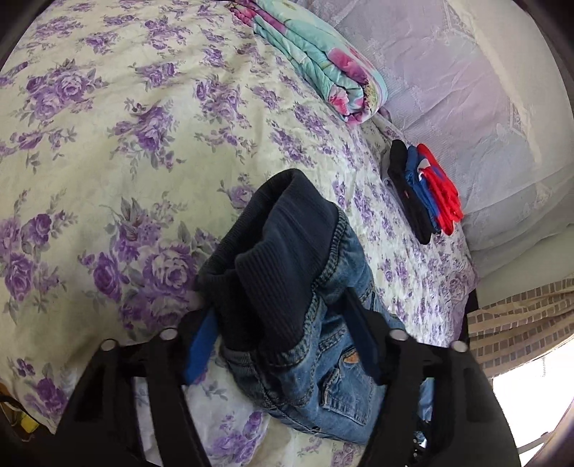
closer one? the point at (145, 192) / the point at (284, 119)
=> The point at (145, 192) is nearer.
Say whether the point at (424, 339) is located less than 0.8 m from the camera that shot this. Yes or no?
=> Yes
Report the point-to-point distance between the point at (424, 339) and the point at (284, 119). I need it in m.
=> My estimate is 0.530 m.
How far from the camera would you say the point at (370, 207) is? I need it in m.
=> The depth is 0.362 m.
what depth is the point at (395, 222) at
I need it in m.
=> 0.457 m or so.
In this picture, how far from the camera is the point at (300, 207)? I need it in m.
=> About 0.119 m from the camera.
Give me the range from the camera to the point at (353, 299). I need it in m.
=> It's roughly 0.102 m from the lens.
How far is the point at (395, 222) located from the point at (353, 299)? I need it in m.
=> Roughly 0.423 m in a straight line.
